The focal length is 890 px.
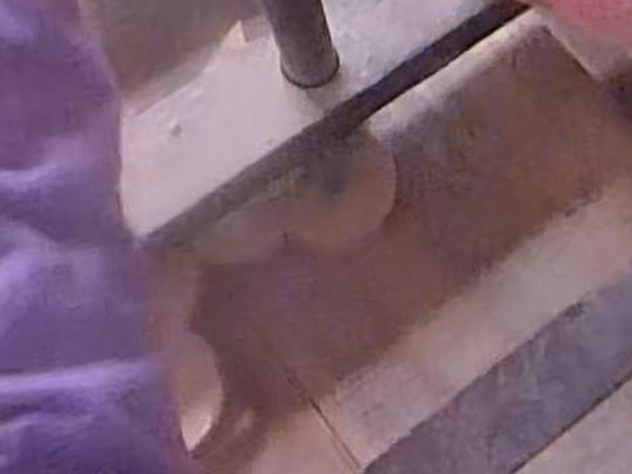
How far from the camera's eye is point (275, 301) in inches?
21.23

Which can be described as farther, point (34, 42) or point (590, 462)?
point (590, 462)

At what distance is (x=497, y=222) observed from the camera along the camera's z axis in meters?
0.547

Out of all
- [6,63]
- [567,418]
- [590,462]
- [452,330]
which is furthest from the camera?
[452,330]

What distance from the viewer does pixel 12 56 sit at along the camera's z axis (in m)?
0.268

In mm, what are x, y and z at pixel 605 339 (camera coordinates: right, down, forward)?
(145, 52, 436)

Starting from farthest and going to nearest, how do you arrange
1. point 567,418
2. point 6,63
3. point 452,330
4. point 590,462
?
point 452,330 > point 590,462 > point 567,418 > point 6,63

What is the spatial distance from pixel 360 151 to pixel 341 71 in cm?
8.2

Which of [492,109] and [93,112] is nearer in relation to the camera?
[93,112]

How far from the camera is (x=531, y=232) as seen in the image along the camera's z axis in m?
0.544

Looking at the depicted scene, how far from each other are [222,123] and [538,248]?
207 millimetres

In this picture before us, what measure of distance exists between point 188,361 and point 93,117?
0.253 metres

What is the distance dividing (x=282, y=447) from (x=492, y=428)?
0.455 feet

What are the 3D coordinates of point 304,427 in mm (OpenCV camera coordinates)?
(-6, 109, 523)

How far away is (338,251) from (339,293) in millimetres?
26

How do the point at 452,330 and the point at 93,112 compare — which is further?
the point at 452,330

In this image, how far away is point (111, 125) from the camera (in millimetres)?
292

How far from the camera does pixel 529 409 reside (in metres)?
0.431

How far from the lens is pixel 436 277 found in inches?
21.50

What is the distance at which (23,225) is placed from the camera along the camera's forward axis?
26.4 centimetres

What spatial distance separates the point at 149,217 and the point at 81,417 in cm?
22.2

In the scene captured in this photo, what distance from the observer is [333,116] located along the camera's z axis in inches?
19.07

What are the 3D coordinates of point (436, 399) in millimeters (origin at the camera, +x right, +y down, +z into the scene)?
(72, 96, 527)
